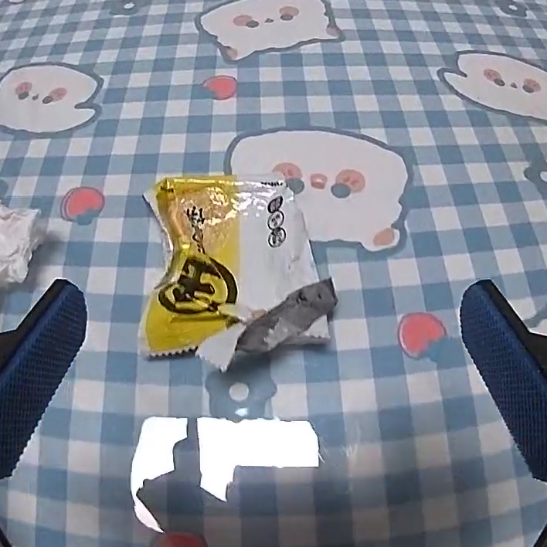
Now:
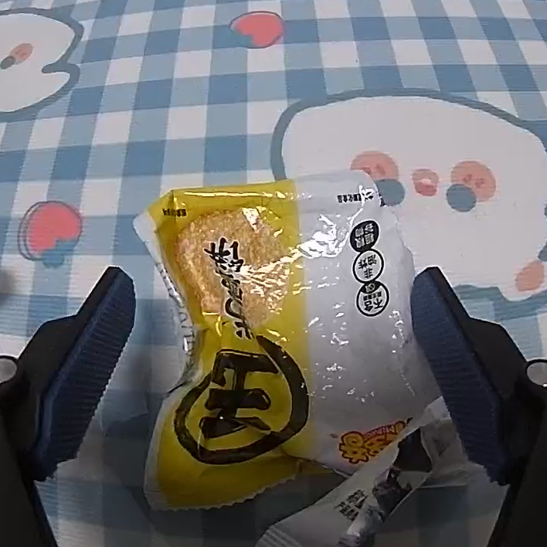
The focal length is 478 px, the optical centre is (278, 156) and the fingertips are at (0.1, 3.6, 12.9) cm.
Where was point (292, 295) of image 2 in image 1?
[231, 235]
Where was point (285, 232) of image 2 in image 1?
[230, 202]
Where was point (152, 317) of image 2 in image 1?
[146, 251]
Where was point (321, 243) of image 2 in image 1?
[250, 208]
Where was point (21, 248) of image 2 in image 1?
[62, 214]
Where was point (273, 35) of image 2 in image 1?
[230, 92]
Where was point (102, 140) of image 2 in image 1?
[118, 151]
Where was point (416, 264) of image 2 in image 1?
[307, 223]
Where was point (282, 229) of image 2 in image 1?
[228, 201]
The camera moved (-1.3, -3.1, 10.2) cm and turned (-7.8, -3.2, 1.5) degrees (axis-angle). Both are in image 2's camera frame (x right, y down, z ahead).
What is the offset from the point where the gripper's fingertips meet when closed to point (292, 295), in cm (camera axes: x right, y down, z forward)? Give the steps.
In image 1: (231, 235)
Lens distortion: small
Without the rotation = (231, 235) rotated by (7.8, 3.2, -1.5) degrees = (260, 170)
Disparity in y = 170 - 295 = -125 px
Pixels from centre = 170 - 156 = 14 px
Depth = (focal length * move down - pixels from centre * move ahead) / disparity = (478 * (-3.1) - 14 * 10.2) / (-125) = (-1481.8 - 142.8) / (-125) = -1624.6 / (-125) = 13.0 cm
Right of the camera = (x - centre x) * depth / focal length = (292 - 278) * 13.0 / 478 = 0.4 cm
Down from the camera = (y - centre y) * depth / focal length = (295 - 156) * 13.0 / 478 = 3.8 cm
From the fingertips = (right, down, depth) - fingertips = (0.4, 3.8, 13.0) - (0.1, 3.6, 12.9) = (0.3, 0.2, 0.1) cm
Between the fingers? yes
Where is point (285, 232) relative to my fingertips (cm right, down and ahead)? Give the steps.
In image 1: (230, 202)
Lens distortion: small
Without the rotation = (230, 202) rotated by (7.8, 3.2, -1.5) degrees = (257, 138)
Disparity in y = 138 - 232 = -94 px
Pixels from centre = 138 - 156 = -18 px
Depth = (focal length * move down - pixels from centre * move ahead) / disparity = (478 * (-3.1) - (-18) * 10.2) / (-94) = (-1481.8 - (-183.6)) / (-94) = -1298.2 / (-94) = 13.8 cm
Right of the camera = (x - centre x) * depth / focal length = (285 - 278) * 13.8 / 478 = 0.2 cm
Down from the camera = (y - centre y) * depth / focal length = (232 - 156) * 13.8 / 478 = 2.2 cm
From the fingertips = (right, down, depth) - fingertips = (0.2, 2.2, 13.8) - (0.1, 3.6, 12.9) = (0.1, -1.4, 0.9) cm
Between the fingers? maybe
